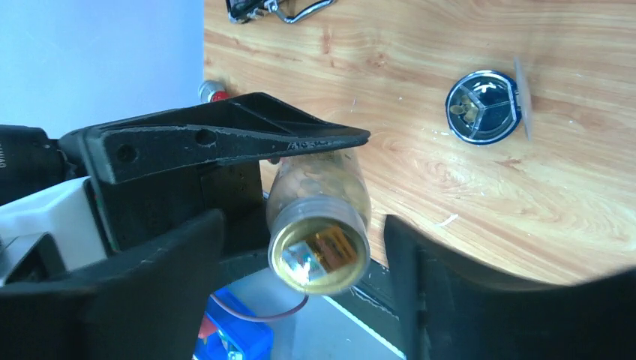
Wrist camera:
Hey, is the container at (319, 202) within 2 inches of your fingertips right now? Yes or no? yes
